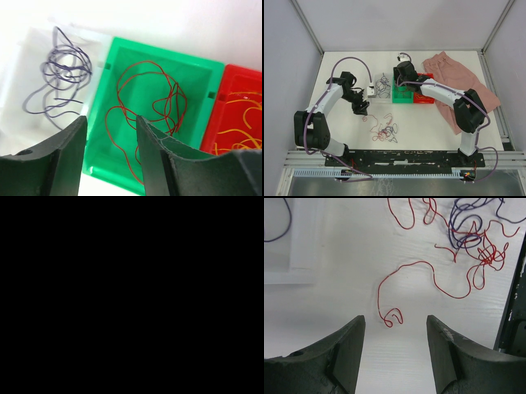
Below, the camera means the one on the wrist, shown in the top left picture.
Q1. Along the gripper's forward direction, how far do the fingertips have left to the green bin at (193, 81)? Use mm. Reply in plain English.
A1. The approach-axis offset between the TCP and the green bin at (193, 81) is 70 millimetres.

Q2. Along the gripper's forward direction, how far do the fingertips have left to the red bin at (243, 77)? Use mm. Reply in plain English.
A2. The approach-axis offset between the TCP and the red bin at (243, 77) is 45 millimetres.

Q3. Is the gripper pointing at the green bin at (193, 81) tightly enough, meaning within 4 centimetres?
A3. no

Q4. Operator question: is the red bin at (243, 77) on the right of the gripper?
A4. yes

